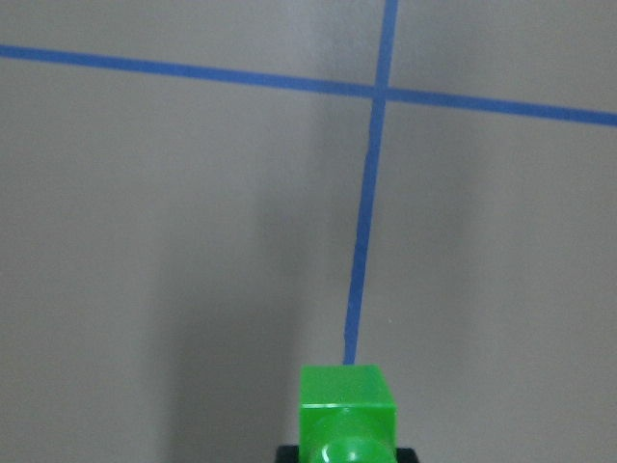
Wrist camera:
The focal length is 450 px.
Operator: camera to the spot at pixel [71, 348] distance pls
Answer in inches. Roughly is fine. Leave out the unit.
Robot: 13
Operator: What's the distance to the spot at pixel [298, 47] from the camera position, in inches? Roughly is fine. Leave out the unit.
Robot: 13
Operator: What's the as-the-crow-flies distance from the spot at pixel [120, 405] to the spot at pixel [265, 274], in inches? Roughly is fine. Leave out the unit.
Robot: 6
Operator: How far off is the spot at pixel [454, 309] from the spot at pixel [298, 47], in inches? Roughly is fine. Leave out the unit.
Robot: 9
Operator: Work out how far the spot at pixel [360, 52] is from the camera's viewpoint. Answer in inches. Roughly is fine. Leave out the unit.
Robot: 13
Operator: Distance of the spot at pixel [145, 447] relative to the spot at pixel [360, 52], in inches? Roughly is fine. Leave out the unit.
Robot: 13
